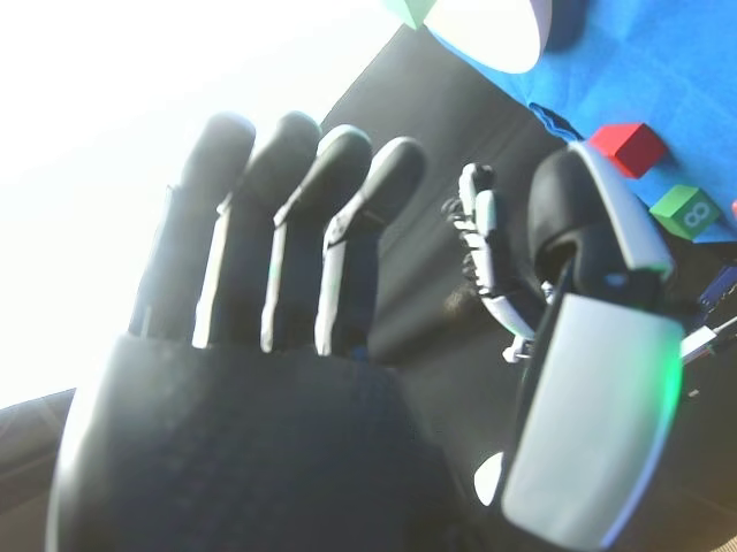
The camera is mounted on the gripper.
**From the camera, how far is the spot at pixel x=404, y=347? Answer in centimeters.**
83.9cm.

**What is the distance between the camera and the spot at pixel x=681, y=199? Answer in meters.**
0.296m.

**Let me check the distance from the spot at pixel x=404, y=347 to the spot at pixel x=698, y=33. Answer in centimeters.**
71.2cm.

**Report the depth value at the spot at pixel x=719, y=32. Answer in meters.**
0.161m.

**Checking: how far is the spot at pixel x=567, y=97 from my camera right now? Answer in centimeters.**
32.0cm.

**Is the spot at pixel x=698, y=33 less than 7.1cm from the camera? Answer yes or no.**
No.

